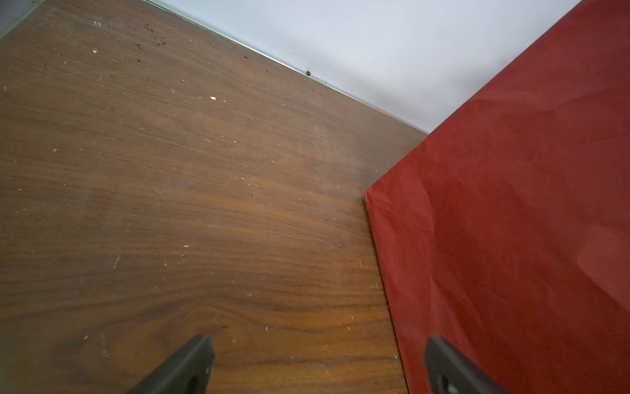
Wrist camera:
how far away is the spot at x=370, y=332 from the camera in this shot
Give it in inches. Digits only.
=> 7.8
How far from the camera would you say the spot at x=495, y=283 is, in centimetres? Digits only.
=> 15.3
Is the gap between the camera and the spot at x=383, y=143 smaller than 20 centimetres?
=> No.
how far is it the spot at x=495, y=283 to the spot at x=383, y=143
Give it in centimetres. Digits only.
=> 26.9
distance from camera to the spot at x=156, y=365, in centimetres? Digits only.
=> 12.7
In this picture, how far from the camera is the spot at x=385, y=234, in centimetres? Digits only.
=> 24.2
